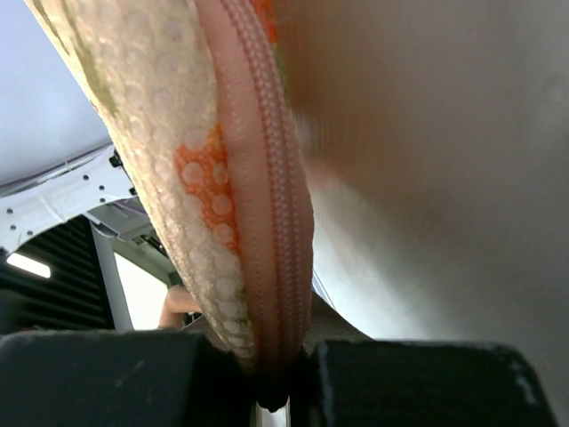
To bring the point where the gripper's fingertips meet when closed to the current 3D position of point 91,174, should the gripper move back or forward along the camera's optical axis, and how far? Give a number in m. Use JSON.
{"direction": "forward", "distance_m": 0.284}

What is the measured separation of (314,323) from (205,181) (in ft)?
0.138

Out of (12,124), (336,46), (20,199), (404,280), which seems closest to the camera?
(336,46)

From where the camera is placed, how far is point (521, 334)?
0.070m

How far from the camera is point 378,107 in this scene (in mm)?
83

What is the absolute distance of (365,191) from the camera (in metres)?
0.116

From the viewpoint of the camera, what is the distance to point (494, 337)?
0.265 ft

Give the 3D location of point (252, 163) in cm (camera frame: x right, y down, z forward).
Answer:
(-0.7, -0.9, 6.1)

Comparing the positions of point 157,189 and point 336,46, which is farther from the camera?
point 336,46

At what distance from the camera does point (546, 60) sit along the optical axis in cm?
4.0

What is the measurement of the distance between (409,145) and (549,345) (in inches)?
1.81

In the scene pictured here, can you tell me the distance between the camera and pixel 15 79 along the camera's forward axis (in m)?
0.605

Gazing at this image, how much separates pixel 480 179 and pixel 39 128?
84.5 cm

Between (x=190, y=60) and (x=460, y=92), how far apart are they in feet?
0.141

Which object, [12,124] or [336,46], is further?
[12,124]

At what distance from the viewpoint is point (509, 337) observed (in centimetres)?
7.5

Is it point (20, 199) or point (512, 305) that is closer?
point (512, 305)

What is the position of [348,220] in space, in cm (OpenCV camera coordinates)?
(2.4, 0.3, 15.0)

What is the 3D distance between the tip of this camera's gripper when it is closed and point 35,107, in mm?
736

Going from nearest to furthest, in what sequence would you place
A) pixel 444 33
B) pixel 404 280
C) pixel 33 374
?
pixel 33 374 < pixel 444 33 < pixel 404 280

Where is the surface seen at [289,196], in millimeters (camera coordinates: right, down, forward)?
(-1, -3, 64)

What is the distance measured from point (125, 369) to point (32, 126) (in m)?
0.839

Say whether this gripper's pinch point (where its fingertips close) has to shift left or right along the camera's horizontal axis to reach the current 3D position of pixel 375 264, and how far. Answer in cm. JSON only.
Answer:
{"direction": "right", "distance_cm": 3.8}

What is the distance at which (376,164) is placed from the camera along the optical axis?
0.323 ft

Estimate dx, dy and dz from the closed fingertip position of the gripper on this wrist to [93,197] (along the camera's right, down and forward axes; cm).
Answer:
(-25.1, -4.1, 29.4)

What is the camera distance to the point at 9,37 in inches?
21.88
